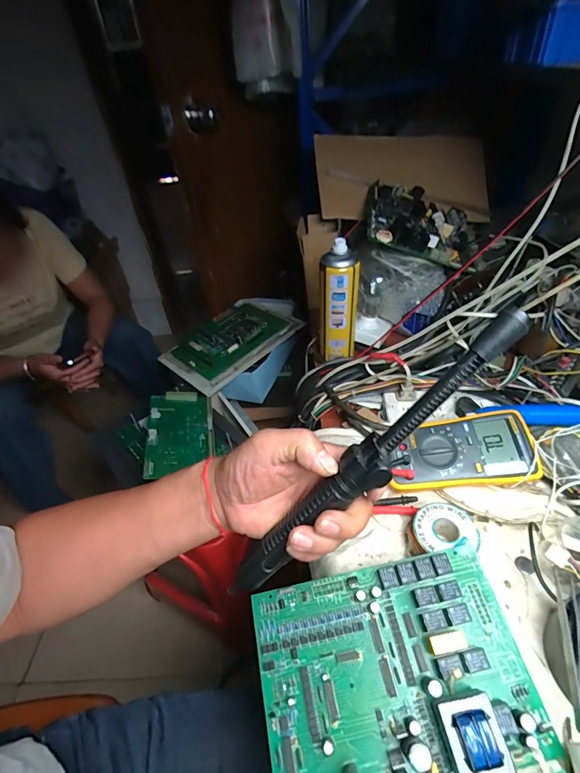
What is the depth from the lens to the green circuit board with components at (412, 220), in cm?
75.4
